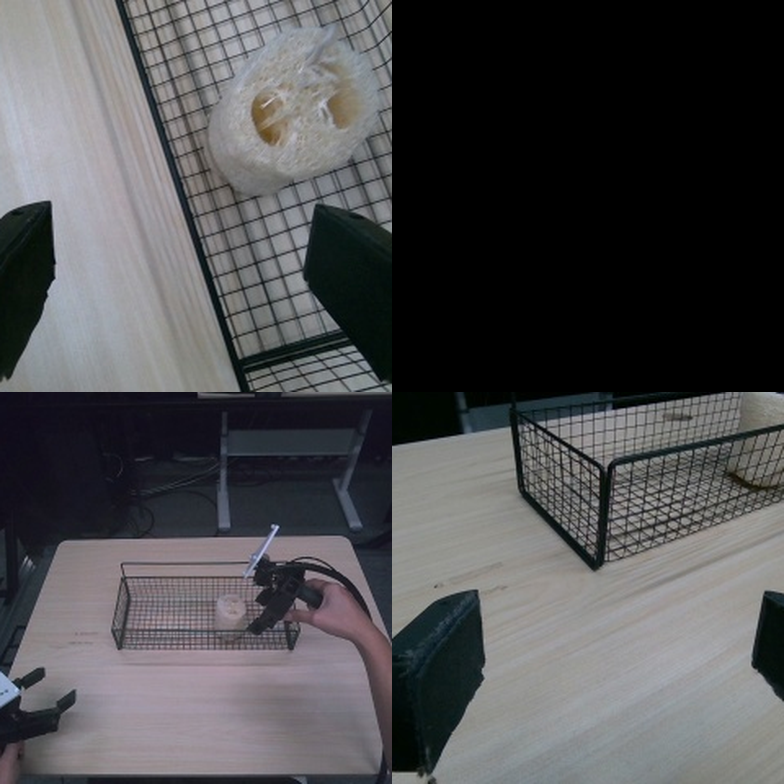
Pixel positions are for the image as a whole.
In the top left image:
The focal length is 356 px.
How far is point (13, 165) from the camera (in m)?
0.247
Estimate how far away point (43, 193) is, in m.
0.243
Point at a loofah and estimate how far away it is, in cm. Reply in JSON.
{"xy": [293, 111], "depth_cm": 15.0}
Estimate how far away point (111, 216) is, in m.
0.236
